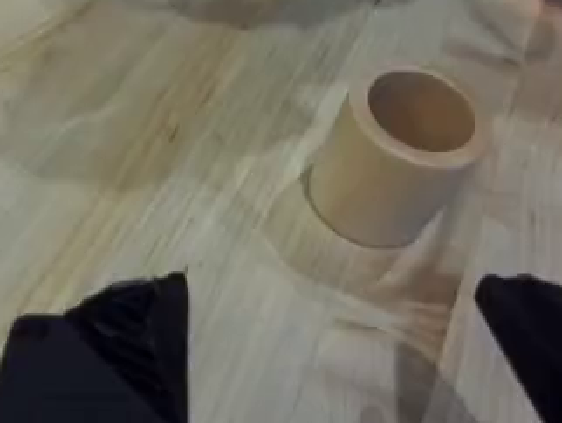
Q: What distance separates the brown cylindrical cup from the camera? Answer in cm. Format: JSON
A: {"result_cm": 26.5}
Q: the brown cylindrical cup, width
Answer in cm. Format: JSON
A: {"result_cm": 5.6}
